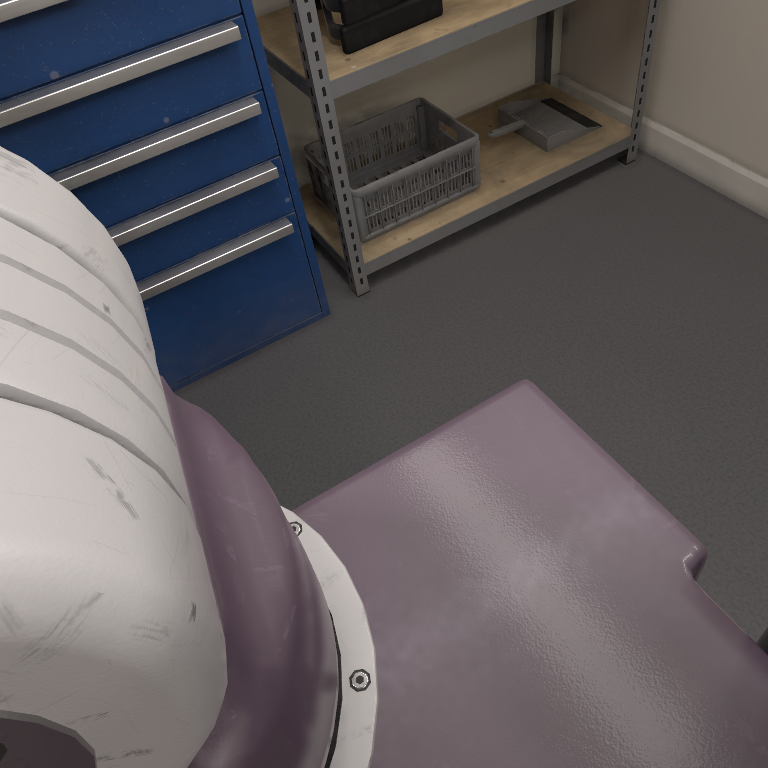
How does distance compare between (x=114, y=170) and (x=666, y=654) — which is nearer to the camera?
(x=666, y=654)

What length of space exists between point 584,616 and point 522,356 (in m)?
1.553

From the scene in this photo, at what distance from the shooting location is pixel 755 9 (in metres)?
1.699

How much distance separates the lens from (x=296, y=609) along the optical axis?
14.8 centimetres

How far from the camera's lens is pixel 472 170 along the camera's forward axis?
6.413 ft

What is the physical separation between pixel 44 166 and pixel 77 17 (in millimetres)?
268

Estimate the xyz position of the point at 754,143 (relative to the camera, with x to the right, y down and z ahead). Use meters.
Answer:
(0.985, -0.640, 1.873)

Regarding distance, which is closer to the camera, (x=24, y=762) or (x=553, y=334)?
(x=24, y=762)

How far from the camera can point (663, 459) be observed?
1479 millimetres

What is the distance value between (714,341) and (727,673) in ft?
5.426

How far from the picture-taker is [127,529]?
0.086m

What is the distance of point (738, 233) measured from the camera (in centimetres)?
190.9

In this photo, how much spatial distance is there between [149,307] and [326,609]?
1521 millimetres

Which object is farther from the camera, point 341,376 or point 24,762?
point 341,376

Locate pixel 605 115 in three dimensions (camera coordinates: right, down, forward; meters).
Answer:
(0.689, -0.836, 2.193)

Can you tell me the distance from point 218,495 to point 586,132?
2.223 meters

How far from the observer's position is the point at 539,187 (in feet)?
6.691

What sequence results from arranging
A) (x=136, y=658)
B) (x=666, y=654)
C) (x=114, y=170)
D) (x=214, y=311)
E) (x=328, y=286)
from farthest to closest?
(x=328, y=286) → (x=214, y=311) → (x=114, y=170) → (x=666, y=654) → (x=136, y=658)

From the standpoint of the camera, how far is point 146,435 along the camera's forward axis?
10.7 centimetres

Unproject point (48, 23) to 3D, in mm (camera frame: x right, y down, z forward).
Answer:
(-553, -595, 1162)

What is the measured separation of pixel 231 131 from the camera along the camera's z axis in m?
1.440

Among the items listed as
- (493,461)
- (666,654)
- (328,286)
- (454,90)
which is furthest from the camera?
(454,90)

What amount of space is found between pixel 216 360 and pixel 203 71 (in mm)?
708
